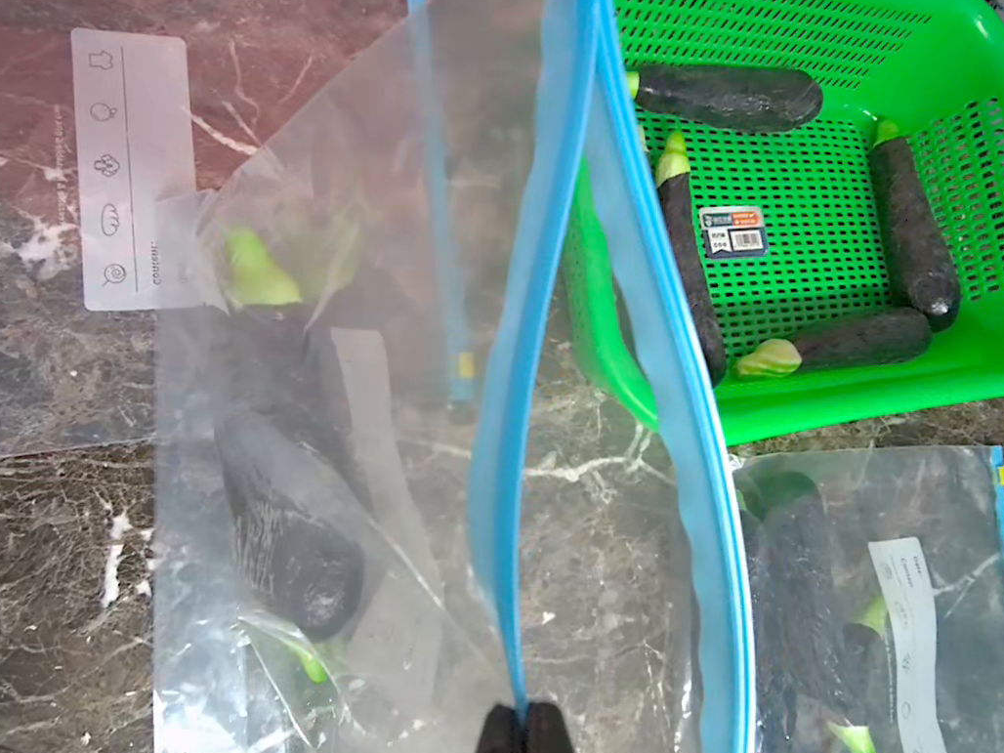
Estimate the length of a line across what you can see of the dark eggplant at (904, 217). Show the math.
True size ~ 15.2 cm
Edge pixels: (879, 142), (942, 330)
Size in pixels = sqrt((942 - 879)**2 + (330 - 142)**2) = 198 px
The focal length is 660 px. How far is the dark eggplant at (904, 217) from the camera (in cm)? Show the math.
Depth = focal length * true size / size in pixels = 660 * 15.2 / 198 = 50.7 cm
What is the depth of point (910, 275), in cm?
49.2
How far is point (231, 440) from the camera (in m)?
0.321
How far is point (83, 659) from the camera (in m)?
0.297
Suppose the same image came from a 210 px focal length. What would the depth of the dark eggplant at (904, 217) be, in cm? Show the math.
Depth = focal length * true size / size in pixels = 210 * 15.2 / 198 = 16.1 cm
